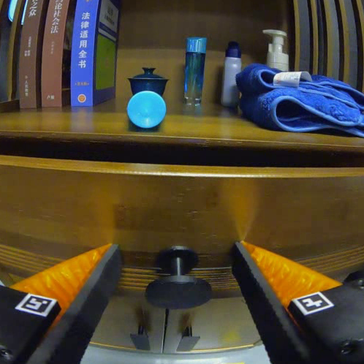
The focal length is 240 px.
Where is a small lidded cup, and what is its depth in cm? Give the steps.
Position in the image: (148, 81)
Endpoints: (128, 80), (167, 82)
Size in pixels = sqrt((167 - 128)^2 + (82 - 80)^2) = 39 px
Actual size ≈ 6.7 cm
Distance from the camera = focal length * actual size / size in pixels = 240 * 6.7 / 39 = 41.2 cm
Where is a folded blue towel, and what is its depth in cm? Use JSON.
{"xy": [310, 101], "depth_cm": 21.4}
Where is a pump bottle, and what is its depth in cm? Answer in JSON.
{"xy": [277, 50], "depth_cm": 38.3}
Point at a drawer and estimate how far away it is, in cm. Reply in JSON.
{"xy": [171, 207], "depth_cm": 12.5}
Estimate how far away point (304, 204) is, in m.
0.127
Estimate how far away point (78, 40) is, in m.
0.307
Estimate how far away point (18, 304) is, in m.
0.055
